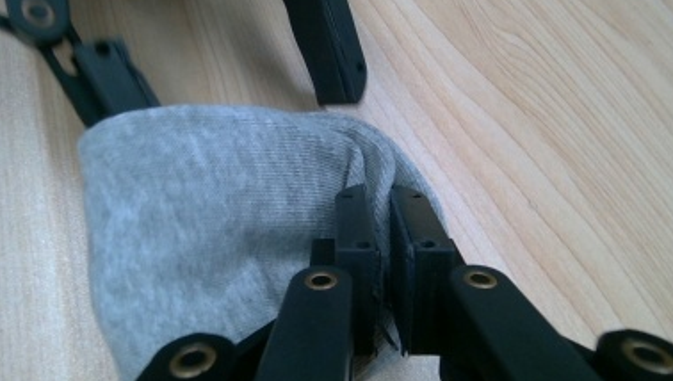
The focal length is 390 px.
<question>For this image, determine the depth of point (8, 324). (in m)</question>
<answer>0.097 m</answer>
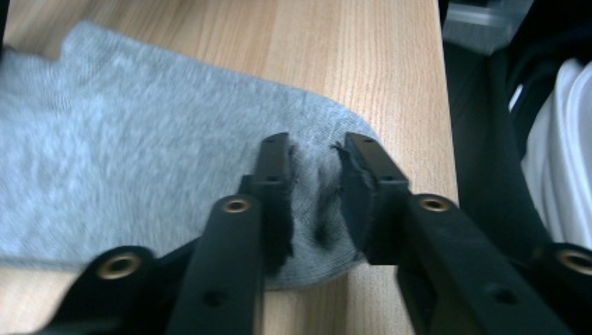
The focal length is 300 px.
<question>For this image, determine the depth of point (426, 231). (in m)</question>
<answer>0.063 m</answer>
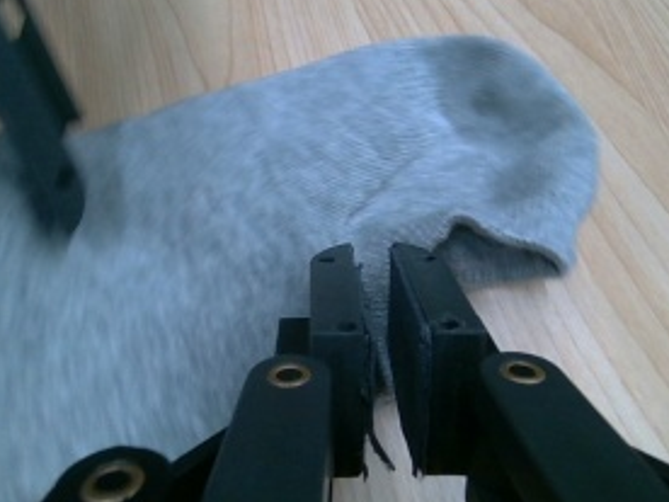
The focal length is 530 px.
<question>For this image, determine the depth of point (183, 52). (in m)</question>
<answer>0.145 m</answer>
